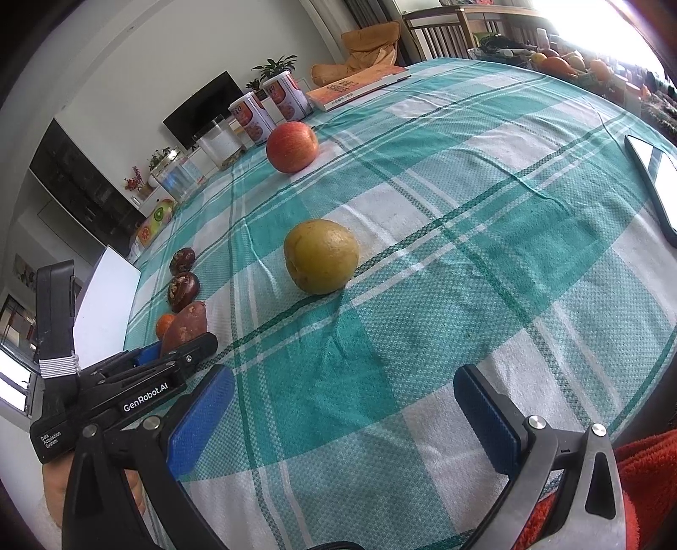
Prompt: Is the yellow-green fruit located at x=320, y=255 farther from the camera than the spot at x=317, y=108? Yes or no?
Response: no

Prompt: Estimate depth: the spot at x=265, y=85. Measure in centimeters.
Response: Depth: 39.8 centimeters.

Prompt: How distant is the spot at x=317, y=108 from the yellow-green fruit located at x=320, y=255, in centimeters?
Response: It comes to 49.3 centimeters.

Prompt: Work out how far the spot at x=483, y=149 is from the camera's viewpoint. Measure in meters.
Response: 0.191 meters or so.

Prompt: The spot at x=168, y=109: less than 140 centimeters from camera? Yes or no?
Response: no

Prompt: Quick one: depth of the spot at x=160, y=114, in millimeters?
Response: About 1774 millimeters from the camera.

